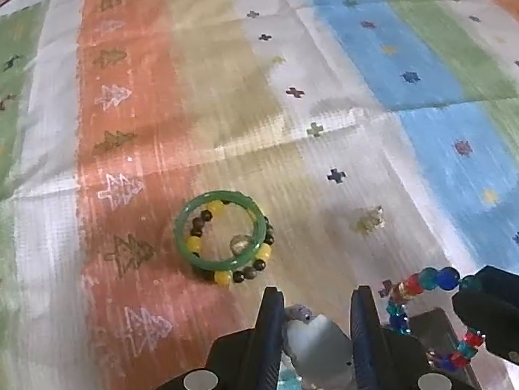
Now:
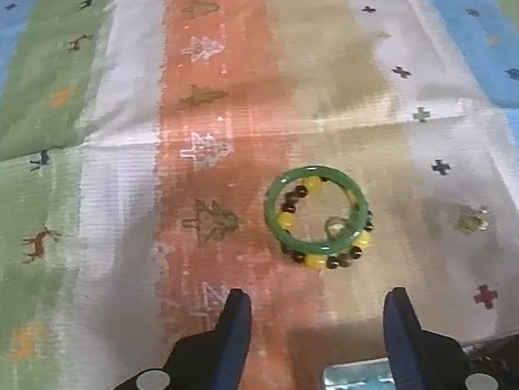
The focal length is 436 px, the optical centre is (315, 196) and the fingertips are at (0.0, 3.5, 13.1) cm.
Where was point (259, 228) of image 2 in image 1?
[171, 254]
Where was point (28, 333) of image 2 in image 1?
out of view
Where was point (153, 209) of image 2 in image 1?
[79, 249]
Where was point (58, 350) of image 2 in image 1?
[10, 384]
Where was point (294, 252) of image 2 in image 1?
[204, 271]
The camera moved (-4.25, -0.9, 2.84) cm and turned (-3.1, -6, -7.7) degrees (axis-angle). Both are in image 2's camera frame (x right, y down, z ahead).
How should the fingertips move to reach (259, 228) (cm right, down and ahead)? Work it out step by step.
In image 1: (171, 254)
Lens distortion: too large to triangulate
Depth ≈ 31.6 cm
Right of the camera = (x - centre x) · depth / focal length = (259 - 315) · 31.6 / 436 = -4.1 cm
Down from the camera = (y - centre y) · depth / focal length = (228 - 196) · 31.6 / 436 = 2.3 cm
Offset = (right, down, depth) - fingertips = (-4.1, 2.3, 31.6) - (0.0, 3.5, 13.1) = (-4.1, -1.2, 18.5) cm
Between the fingers? no
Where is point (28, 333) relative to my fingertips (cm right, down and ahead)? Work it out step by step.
In image 1: out of view, so can't triangulate
Depth ≈ 24.6 cm
Right of the camera ≈ -20.2 cm
Down from the camera ≈ 9.6 cm
Offset = (right, down, depth) - fingertips = (-20.2, 9.6, 24.6) - (0.0, 3.5, 13.1) = (-20.2, 6.1, 11.5) cm
Between the fingers? no
